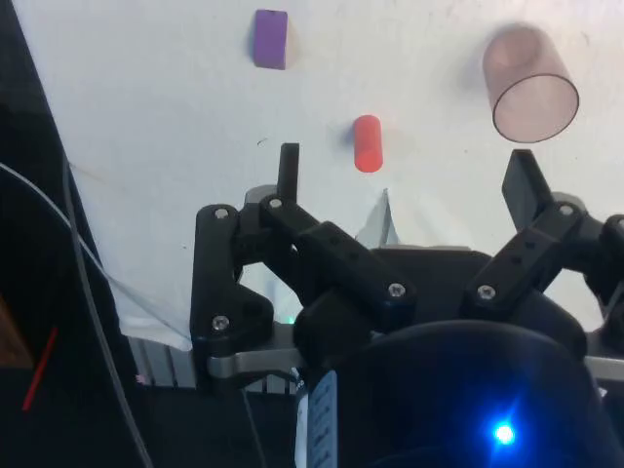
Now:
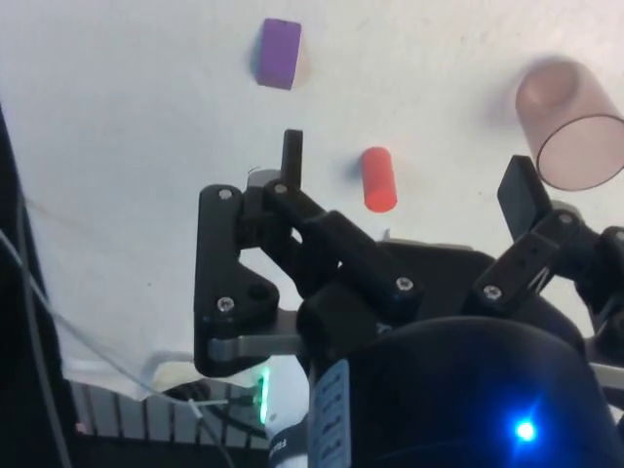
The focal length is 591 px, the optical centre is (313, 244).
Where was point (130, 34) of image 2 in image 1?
[146, 32]
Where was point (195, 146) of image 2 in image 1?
[210, 124]
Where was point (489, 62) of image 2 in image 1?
[457, 33]
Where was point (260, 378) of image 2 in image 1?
hidden
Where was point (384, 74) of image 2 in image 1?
[365, 50]
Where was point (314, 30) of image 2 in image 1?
[300, 17]
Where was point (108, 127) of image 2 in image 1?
[136, 112]
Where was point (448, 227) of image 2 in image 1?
[440, 184]
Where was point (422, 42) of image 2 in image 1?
[394, 20]
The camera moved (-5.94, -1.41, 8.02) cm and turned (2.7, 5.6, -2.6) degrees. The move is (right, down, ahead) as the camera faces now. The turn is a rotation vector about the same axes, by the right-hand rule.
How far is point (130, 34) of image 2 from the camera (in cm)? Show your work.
Match in image 1: (146, 32)
Lens distortion: small
With the camera's turn undone = (146, 32) rotated by (-2.7, -5.6, 2.6) degrees = (94, 48)
Shift in x = 94 − 130 = -36 px
Pixels from centre = 94 − 313 = -219 px
Depth = (focal length × move right − pixels from centre × move ahead) ÷ shift = (591 × (-5.94) − (-219) × 8.02) ÷ (-36) = (-3510.54 − (-1756.38)) ÷ (-36) = -1754.16 ÷ (-36) = 48.7 cm
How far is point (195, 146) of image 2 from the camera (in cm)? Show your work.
Match in image 1: (210, 124)
Lens distortion: small
With the camera's turn undone = (210, 124) rotated by (-2.7, -5.6, 2.6) degrees = (155, 145)
Shift in x = 155 − 195 = -40 px
Pixels from centre = 155 − 313 = -158 px
Depth = (focal length × move right − pixels from centre × move ahead) ÷ shift = (591 × (-5.94) − (-158) × 8.02) ÷ (-40) = (-3510.54 − (-1267.16)) ÷ (-40) = -2243.38 ÷ (-40) = 56.1 cm
